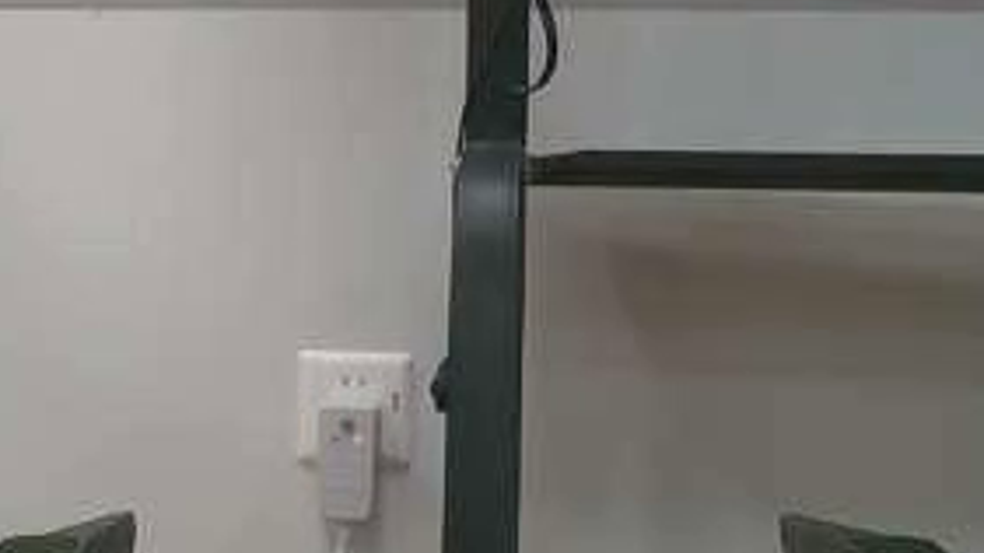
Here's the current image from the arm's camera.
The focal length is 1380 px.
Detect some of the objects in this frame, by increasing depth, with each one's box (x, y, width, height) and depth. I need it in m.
1. white power adapter: [319, 406, 63, 119], 1.001 m
2. white wall socket: [298, 350, 122, 119], 1.027 m

